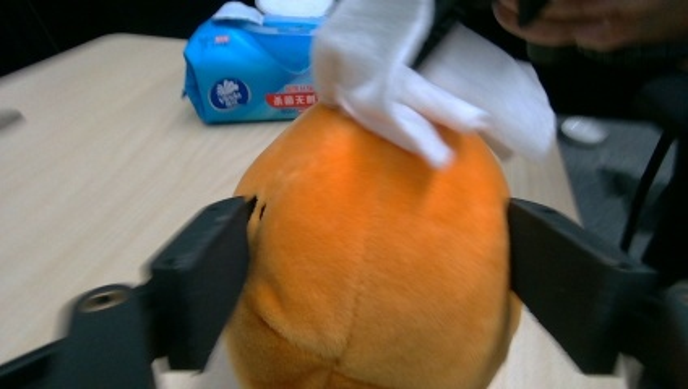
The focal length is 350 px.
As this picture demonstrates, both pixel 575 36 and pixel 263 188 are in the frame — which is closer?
pixel 263 188

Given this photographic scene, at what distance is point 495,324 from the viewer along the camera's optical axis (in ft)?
0.28

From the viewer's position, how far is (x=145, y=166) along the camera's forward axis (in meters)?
0.28

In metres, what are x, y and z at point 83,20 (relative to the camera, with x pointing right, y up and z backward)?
(-0.816, 0.548, -1.095)

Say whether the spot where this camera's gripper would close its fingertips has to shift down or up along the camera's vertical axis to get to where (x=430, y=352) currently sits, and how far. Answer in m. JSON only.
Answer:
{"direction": "down", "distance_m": 0.028}

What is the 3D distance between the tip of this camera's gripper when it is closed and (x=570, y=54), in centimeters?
15.0

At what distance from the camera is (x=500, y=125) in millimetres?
118

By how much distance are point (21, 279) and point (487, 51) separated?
27.3 cm

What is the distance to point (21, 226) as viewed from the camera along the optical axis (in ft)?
0.78

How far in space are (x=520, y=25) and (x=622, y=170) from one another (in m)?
1.46

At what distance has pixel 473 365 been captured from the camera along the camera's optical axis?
8.2 centimetres

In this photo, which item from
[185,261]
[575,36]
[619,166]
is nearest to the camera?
[185,261]

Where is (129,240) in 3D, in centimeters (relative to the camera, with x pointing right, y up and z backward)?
(-13.9, -3.0, -22.7)

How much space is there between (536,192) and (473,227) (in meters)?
0.21

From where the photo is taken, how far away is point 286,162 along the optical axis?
94mm

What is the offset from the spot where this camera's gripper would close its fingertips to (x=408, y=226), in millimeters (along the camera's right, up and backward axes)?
(8, -1, 15)

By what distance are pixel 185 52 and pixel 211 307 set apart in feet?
0.94

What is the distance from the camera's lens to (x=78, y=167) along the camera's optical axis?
0.28 meters

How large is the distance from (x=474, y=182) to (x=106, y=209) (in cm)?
25.5

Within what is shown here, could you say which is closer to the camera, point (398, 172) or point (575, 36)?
point (398, 172)

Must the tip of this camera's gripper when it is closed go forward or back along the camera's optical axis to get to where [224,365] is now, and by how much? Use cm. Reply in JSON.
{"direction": "forward", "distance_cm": 5.6}

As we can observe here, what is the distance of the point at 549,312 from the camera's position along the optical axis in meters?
0.08

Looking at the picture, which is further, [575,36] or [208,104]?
[208,104]

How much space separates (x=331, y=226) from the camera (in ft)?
0.27

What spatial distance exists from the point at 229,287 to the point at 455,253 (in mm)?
54

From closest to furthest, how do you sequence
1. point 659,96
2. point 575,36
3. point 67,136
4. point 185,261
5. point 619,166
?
point 185,261 < point 575,36 < point 659,96 < point 67,136 < point 619,166

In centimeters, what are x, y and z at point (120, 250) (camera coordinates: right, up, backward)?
(-14.1, -3.5, -22.1)
